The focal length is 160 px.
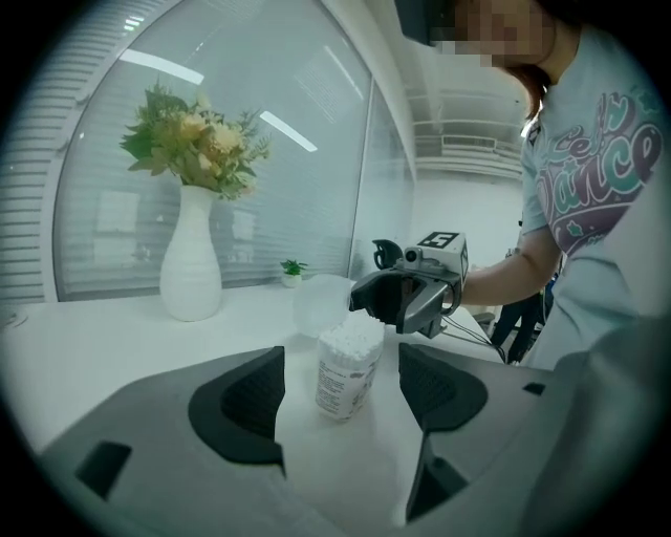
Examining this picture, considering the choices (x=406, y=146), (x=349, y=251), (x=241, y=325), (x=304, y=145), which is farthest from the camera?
(x=406, y=146)

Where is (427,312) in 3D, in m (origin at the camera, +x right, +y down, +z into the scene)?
(0.089, 0.044, 0.147)

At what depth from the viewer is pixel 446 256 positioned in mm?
194

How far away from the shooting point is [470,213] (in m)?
2.24

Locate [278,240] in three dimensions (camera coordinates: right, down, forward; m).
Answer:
(-0.199, -0.091, 0.491)

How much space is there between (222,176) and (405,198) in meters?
2.25

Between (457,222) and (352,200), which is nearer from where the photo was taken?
(352,200)

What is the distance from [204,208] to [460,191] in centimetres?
344.2

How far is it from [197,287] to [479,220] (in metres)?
3.41

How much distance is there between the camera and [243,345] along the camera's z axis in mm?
175

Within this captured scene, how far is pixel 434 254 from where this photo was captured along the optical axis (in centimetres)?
21.0

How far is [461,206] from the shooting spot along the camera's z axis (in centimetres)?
230.0

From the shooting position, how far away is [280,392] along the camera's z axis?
0.240ft

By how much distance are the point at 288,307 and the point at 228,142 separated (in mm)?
312

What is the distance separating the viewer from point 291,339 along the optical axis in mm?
216

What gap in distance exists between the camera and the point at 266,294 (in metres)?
0.38

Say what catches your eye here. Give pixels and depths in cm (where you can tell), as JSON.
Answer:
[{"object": "small potted plant", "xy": [293, 272], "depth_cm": 45.7}, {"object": "container", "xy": [348, 366]}]

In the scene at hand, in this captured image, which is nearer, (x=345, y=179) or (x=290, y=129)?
(x=290, y=129)
